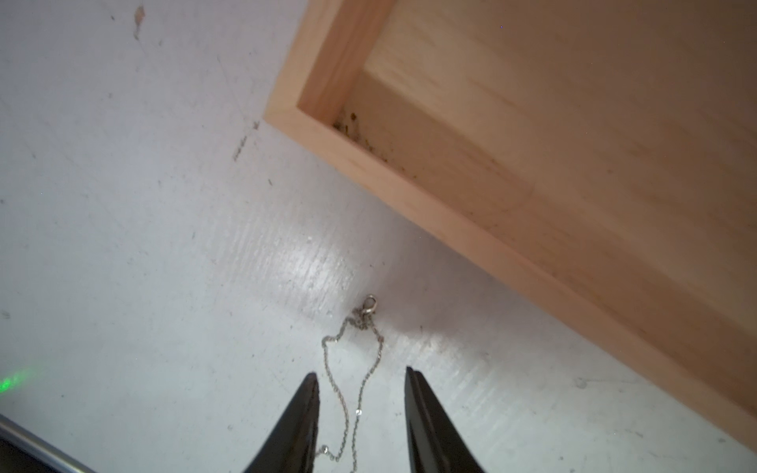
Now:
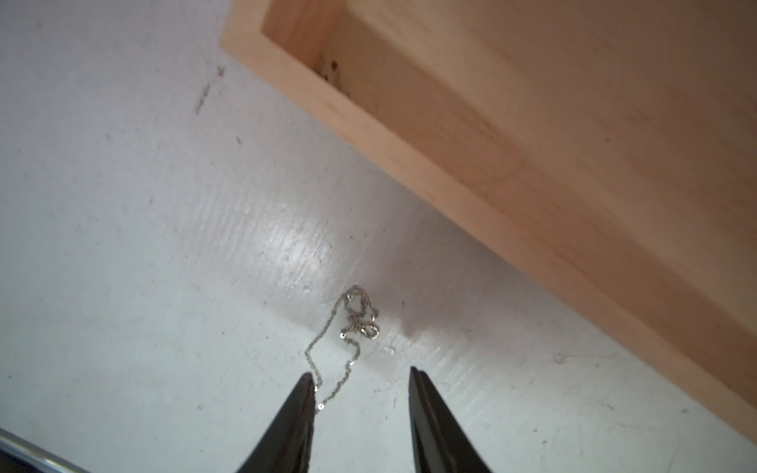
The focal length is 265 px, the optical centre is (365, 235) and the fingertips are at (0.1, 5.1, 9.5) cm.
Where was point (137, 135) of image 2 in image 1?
[184, 180]
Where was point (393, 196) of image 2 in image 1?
[408, 229]
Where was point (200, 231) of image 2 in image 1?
[234, 262]
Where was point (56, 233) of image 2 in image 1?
[112, 266]
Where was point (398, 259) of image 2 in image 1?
[415, 286]
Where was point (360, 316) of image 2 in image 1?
[379, 338]
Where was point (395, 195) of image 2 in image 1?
[410, 228]
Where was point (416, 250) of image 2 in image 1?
[431, 277]
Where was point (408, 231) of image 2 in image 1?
[423, 260]
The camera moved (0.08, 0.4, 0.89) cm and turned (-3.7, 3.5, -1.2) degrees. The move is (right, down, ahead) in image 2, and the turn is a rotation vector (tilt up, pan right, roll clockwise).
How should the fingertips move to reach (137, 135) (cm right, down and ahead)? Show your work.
Same point in image 1: (184, 180)
Lens distortion: small
Without the rotation = (184, 180) rotated by (3.7, -3.5, 1.2) degrees = (157, 155)
Shift in x = 157 - 137 = 20 px
Pixels from centre = 157 - 365 = -208 px
Depth = (focal length · move right - pixels from centre · move ahead) / shift = (265 · 0.08 - (-208) · 0.89) / 20 = (21.2 - (-185.12)) / 20 = 206.32 / 20 = 10.3 cm
Right of the camera ≈ -8.9 cm
Down from the camera ≈ -3.7 cm
Offset = (right, down, depth) - fingertips = (-8.9, -3.7, 10.3) - (0.1, 5.1, 9.5) = (-9.0, -8.8, 0.8) cm
Would closing now pinch that exact spot? no
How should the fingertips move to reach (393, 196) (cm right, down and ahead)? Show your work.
Same point in image 1: (408, 229)
Lens distortion: small, but non-square pixels can throw off triangulation
Depth by eye ≈ 9.8 cm
Right of the camera = (x - centre x) · depth / focal length = (393 - 365) · 9.8 / 265 = 1.0 cm
Down from the camera = (y - centre y) · depth / focal length = (196 - 235) · 9.8 / 265 = -1.4 cm
Offset = (right, down, depth) - fingertips = (1.0, -1.4, 9.8) - (0.1, 5.1, 9.5) = (0.9, -6.5, 0.3) cm
Would closing now pinch that exact spot? no
